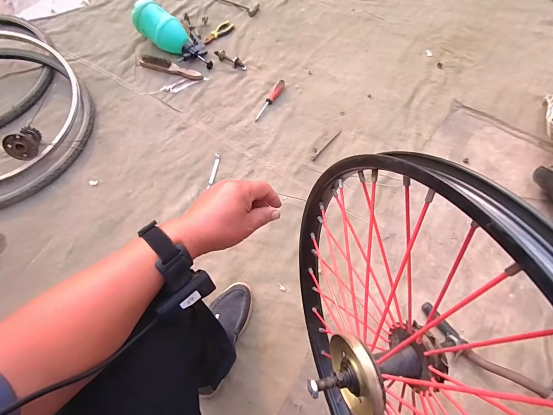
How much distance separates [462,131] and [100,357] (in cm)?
121.8

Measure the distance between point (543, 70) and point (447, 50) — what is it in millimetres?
386

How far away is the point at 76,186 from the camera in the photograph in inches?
35.93

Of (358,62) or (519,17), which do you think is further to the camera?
(519,17)

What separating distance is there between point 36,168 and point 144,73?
0.485 meters

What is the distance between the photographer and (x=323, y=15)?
49.90 inches

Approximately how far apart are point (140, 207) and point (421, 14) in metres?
1.374

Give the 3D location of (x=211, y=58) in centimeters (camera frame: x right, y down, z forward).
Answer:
(-24.5, -56.2, 112.9)

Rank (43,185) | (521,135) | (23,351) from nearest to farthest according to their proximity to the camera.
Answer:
(23,351)
(43,185)
(521,135)

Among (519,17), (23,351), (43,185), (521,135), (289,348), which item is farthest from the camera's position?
(519,17)

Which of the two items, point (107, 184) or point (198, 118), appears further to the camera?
point (198, 118)

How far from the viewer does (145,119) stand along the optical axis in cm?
102.5

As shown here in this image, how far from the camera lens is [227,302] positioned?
76.8cm

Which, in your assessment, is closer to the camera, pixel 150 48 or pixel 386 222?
pixel 386 222

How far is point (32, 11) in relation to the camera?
3.685ft

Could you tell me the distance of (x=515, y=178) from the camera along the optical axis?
101.2 centimetres

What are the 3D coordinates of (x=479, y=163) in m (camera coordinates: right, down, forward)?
(0.688, -0.150, 1.035)

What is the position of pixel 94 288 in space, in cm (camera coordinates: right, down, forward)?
(-17.3, 7.7, 28.0)

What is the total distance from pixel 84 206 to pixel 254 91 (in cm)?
68.9

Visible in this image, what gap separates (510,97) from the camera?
1156 millimetres

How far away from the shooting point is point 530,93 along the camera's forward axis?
1.166 meters

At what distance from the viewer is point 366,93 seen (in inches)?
44.29

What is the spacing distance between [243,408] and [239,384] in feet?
0.172
